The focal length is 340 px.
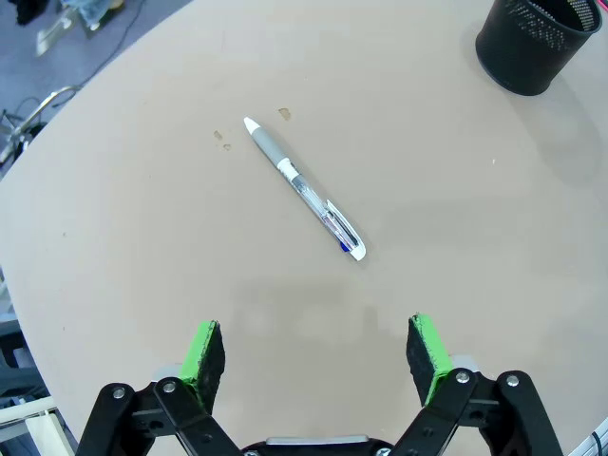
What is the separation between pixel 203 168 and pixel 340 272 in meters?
0.136

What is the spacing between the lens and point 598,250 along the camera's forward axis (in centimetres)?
21.2

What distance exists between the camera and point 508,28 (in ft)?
0.593

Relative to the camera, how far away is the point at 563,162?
0.225 m

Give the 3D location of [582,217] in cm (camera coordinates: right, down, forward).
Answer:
(23.0, -1.3, 21.8)

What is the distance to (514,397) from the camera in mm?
79

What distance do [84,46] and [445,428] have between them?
2.136m

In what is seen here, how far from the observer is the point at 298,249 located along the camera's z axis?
249 millimetres

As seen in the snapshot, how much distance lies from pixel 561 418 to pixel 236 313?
0.290 m

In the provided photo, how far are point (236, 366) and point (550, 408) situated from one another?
0.858ft

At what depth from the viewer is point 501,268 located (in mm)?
225

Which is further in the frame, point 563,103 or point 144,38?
point 144,38

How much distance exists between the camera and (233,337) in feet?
0.817

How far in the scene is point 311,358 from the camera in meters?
0.239

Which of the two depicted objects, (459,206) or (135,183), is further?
(135,183)

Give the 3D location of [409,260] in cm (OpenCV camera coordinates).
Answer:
(7.6, 2.0, 23.7)

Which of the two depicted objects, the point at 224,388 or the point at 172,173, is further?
the point at 172,173

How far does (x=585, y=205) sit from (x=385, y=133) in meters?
0.184

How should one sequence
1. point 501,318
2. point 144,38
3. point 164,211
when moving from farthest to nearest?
point 144,38 → point 164,211 → point 501,318

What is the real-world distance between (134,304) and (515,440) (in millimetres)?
281

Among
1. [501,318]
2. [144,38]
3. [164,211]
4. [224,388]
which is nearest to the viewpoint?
[501,318]

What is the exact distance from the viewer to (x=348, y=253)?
24.3 centimetres

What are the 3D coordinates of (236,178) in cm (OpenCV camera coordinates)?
(-5.3, -4.3, 26.3)
